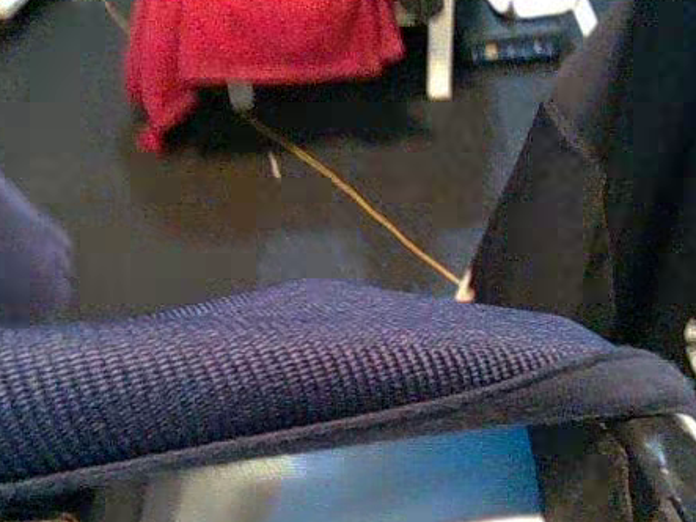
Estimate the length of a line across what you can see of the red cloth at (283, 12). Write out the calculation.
Actual size ≈ 46.6 cm
Edges: (132, 29), (390, 1)
Size in the image = sqrt((390 - 132)^2 + (29 - 1)^2) = 260 px
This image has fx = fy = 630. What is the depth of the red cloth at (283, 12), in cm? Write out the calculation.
Distance from the camera = focal length * actual size / size in the image = 630 * 46.6 / 260 = 112.9 cm
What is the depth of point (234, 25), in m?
1.057
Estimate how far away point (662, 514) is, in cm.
6.5
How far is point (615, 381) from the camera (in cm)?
7.4
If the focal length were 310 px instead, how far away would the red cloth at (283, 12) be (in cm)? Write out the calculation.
Distance from the camera = focal length * actual size / size in the image = 310 * 46.6 / 260 = 55.6 cm
